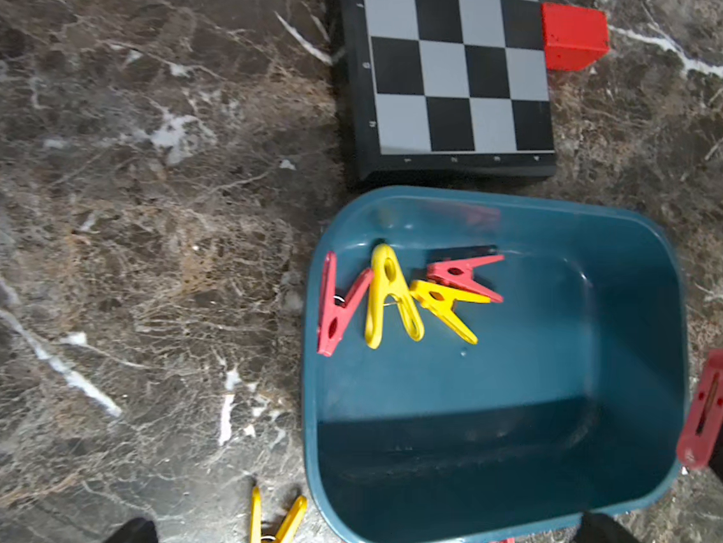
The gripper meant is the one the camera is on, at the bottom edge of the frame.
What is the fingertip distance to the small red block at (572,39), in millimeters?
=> 334 mm.
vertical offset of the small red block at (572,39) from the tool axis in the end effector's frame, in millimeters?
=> Up by 99 mm.
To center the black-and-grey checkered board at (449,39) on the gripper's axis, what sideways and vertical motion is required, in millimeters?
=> Right by 55 mm, up by 98 mm.
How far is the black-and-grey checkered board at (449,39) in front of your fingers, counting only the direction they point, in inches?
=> 9.5 in.
